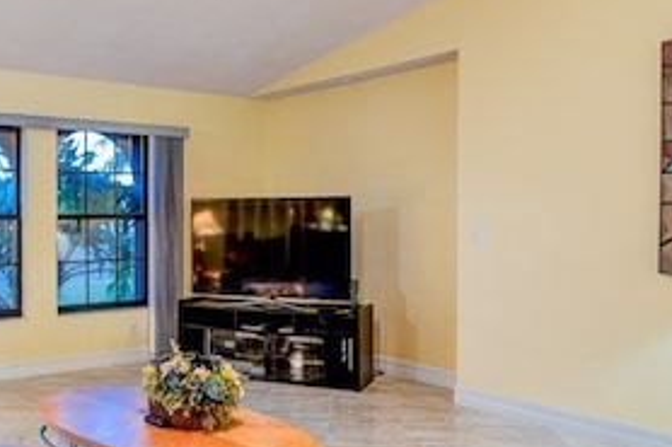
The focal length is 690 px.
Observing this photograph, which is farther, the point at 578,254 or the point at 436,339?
the point at 436,339

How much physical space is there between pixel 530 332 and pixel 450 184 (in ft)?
4.27

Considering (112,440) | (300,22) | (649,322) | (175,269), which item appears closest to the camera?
(112,440)

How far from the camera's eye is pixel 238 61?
17.8ft

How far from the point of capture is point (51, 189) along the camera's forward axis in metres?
5.19

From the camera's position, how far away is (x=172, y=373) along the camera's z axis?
8.45 ft

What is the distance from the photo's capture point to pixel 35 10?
410cm

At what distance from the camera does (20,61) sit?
15.6 feet

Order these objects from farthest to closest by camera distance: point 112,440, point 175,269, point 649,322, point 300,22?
1. point 175,269
2. point 300,22
3. point 649,322
4. point 112,440

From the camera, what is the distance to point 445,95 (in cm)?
528

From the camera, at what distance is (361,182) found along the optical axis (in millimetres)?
5826

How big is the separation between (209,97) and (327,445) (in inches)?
137

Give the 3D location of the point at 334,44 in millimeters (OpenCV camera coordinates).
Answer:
(-48, -1386, 5392)

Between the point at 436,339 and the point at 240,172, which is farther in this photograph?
the point at 240,172

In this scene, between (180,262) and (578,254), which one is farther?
(180,262)

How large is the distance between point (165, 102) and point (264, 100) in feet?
3.48

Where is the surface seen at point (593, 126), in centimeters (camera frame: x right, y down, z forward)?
(142, -55, 418)

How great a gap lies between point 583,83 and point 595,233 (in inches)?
33.9

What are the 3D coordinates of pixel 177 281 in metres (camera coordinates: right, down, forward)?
(-1.40, 0.50, 5.83)

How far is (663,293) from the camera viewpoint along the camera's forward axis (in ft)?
12.9

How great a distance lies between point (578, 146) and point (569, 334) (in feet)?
3.61

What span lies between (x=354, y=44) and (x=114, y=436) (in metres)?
3.74

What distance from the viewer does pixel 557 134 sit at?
170 inches
